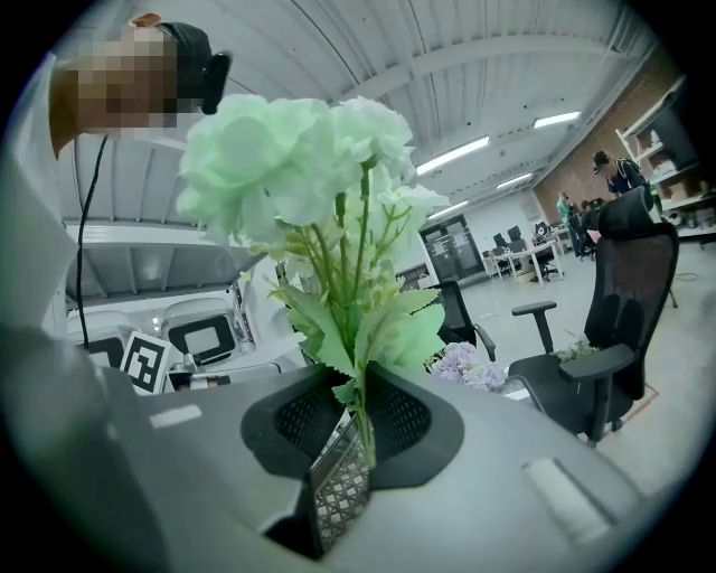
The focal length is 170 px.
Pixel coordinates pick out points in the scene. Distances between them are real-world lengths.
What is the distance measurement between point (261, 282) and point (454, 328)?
53.28 inches

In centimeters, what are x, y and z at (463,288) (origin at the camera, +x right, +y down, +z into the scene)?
(290.6, 21.5, 430.9)

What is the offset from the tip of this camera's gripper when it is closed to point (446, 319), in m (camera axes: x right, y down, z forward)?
(0.616, 0.219, 0.987)

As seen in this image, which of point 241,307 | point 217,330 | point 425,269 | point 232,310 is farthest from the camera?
point 425,269

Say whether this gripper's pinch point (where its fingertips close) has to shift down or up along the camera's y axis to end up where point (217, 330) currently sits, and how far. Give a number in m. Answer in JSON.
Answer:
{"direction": "down", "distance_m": 0.146}

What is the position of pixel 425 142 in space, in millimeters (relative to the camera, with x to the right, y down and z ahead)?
(1015, -2111, 2089)

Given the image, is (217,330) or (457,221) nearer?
(217,330)

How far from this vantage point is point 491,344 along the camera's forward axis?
694 millimetres

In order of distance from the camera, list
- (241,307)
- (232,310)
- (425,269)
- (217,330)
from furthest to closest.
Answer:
(425,269), (241,307), (232,310), (217,330)

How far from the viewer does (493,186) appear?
3657 mm

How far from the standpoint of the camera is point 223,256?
0.60 m

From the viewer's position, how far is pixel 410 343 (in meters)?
0.11

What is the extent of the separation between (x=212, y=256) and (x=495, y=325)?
124.63 inches

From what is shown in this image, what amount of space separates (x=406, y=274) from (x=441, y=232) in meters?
1.82

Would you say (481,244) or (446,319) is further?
(481,244)

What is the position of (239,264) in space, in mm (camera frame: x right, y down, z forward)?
(-612, -81, 767)

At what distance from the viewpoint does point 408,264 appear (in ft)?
13.66

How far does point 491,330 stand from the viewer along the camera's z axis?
204.0 cm

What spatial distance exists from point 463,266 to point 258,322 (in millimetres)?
4914

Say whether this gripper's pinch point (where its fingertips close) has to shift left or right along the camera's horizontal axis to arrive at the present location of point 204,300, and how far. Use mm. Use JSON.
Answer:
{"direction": "left", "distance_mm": 622}

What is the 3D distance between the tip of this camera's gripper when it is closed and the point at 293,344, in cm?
64.9

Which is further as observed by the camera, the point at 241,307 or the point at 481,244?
the point at 481,244

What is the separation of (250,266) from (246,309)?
1.029 ft

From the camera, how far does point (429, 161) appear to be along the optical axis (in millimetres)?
2008

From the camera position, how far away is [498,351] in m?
1.58

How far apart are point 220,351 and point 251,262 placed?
461mm

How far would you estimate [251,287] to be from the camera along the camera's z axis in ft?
3.32
